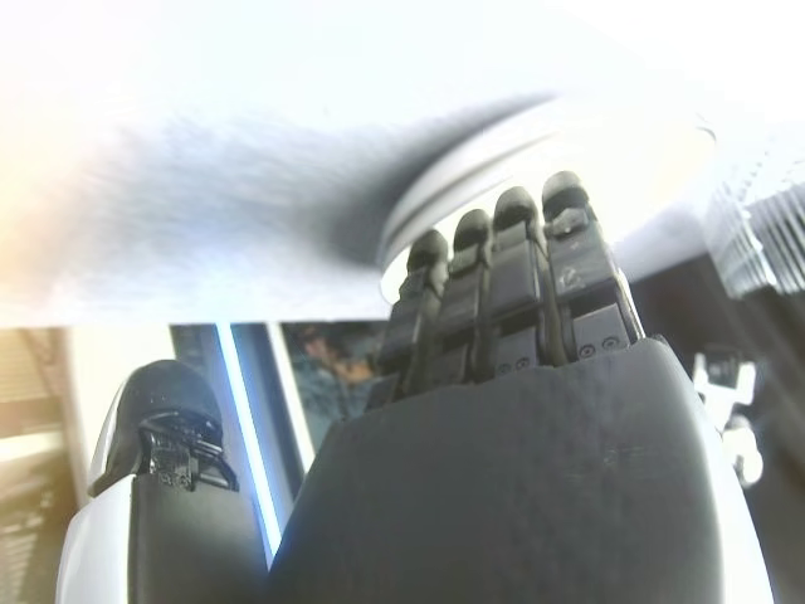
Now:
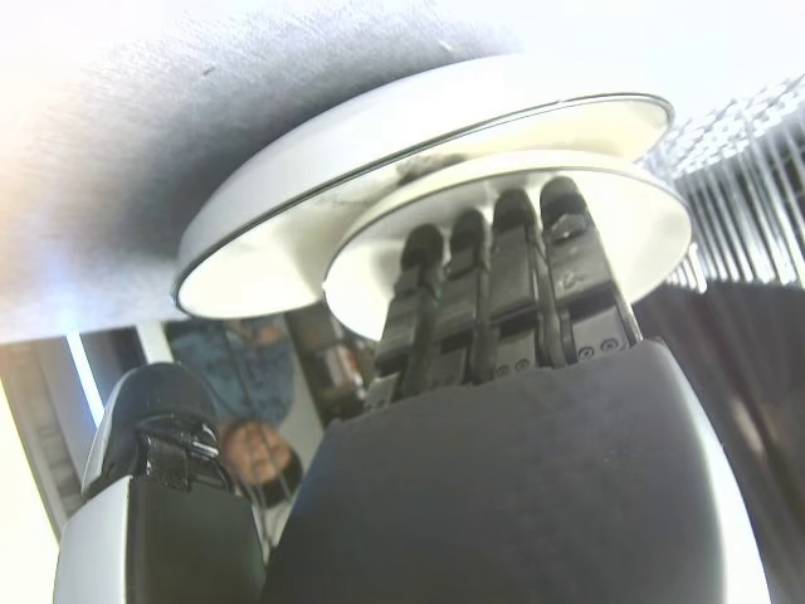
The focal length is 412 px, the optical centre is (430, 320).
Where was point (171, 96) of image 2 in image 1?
[409, 125]
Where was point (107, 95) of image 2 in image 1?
[382, 124]
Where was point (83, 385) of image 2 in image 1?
[233, 387]
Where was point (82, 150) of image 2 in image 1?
[354, 158]
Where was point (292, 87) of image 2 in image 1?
[468, 118]
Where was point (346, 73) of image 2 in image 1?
[498, 109]
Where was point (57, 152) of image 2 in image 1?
[342, 159]
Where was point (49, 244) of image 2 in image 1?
[302, 228]
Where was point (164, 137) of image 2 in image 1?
[393, 152]
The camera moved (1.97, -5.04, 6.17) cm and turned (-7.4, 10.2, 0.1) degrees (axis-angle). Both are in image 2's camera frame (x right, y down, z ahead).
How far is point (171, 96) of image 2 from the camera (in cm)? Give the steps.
Match in image 1: (409, 125)
Lens distortion: small
With the camera's turn undone = (409, 125) rotated by (7.4, -10.2, -0.1) degrees = (329, 49)
Shift in x = 329 − 171 = 158 px
Pixels from centre = 329 − 430 = -101 px
Depth = (focal length × move right − pixels from centre × move ahead) ÷ shift = (412 × 1.97 − (-101) × 6.17) ÷ 158 = (811.64 − (-623.17)) ÷ 158 = 1434.81 ÷ 158 = 9.1 cm
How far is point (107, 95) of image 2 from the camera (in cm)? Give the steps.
Match in image 1: (382, 124)
Lens distortion: small
With the camera's turn undone = (382, 124) rotated by (7.4, -10.2, -0.1) degrees = (298, 44)
Shift in x = 298 − 107 = 191 px
Pixels from centre = 298 − 430 = -132 px
Depth = (focal length × move right − pixels from centre × move ahead) ÷ shift = (412 × 1.97 − (-132) × 6.17) ÷ 191 = (811.64 − (-814.44)) ÷ 191 = 1626.08 ÷ 191 = 8.5 cm
